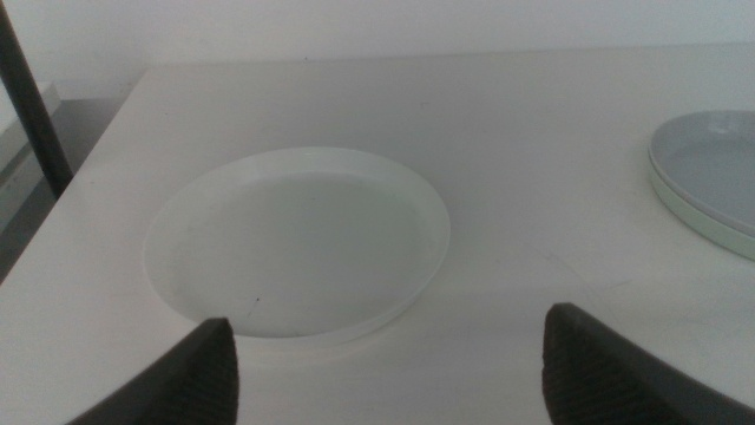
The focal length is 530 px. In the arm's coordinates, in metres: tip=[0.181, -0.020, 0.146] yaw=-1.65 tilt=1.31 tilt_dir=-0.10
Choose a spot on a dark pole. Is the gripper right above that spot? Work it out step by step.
Dark pole: at (19, 83)
Spot straight below the gripper: below the image
Offset right in the image ≈ -0.240 m
Offset up in the image ≈ 0.271 m
Image right, in the arm's axes = (cos(yaw), sin(yaw)) = (cos(-1.65), sin(-1.65)) = (-0.079, -0.997)
Image up, in the arm's axes = (-sin(yaw), cos(yaw)) = (0.997, -0.079)
Move = offset right × image right + offset up × image up = -0.240 × (-0.079, -0.997) + 0.271 × (0.997, -0.079) = (0.289, 0.218) m
New position = tip + move = (0.181, -0.020) + (0.289, 0.218) = (0.470, 0.198) m
Length of the move = √(0.289² + 0.218²) = 0.362 m
Lined up (within 0.02 m)? 0.362 ≥ 0.02, so no
